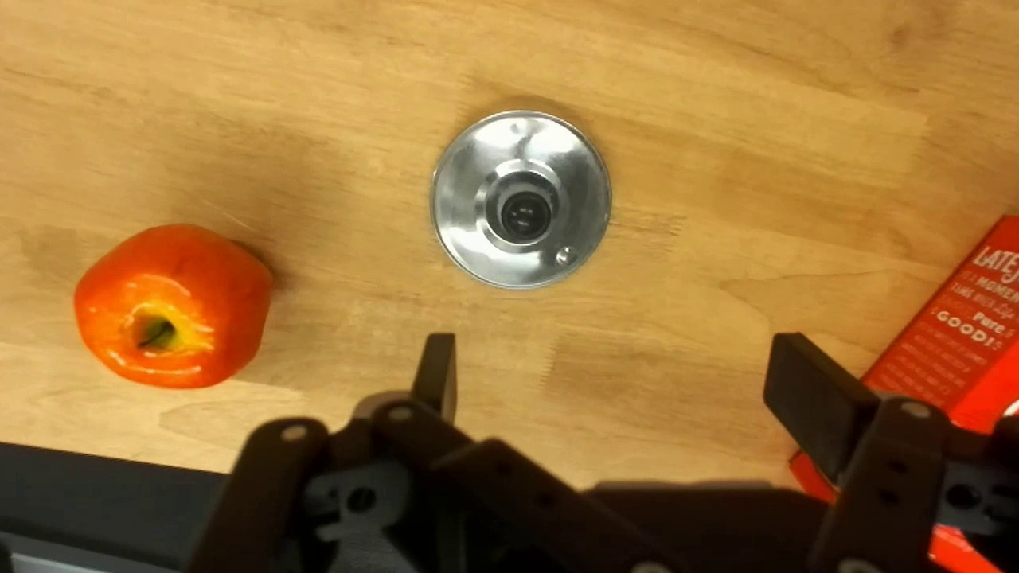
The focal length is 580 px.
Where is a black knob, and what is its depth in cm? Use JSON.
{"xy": [522, 199], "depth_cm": 30.5}
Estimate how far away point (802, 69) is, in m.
0.300
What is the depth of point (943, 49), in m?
0.298
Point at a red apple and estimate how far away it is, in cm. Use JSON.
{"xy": [174, 308], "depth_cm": 25.3}
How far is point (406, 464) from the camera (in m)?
0.103
